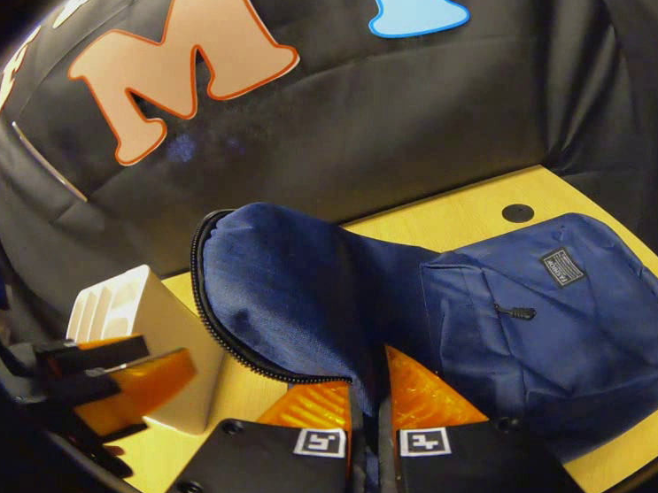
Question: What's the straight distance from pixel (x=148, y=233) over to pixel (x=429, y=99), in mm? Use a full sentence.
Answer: The direct distance between pixel (x=148, y=233) and pixel (x=429, y=99) works out to 631 mm.

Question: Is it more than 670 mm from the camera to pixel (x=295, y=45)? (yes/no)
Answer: no

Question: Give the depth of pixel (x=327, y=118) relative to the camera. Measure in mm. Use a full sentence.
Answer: The estimated depth of pixel (x=327, y=118) from the camera is 382 mm.

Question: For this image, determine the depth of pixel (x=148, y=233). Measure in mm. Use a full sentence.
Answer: Pixel (x=148, y=233) lies at roughly 547 mm from the camera.

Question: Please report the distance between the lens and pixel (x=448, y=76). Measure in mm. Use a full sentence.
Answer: Relative to the camera, pixel (x=448, y=76) sits at a depth of 320 mm.

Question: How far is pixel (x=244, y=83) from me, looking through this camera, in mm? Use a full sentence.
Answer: Seen from the camera, pixel (x=244, y=83) lies at a depth of 335 mm.

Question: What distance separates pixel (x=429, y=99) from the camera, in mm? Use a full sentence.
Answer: Looking through the camera, pixel (x=429, y=99) is about 351 mm away.

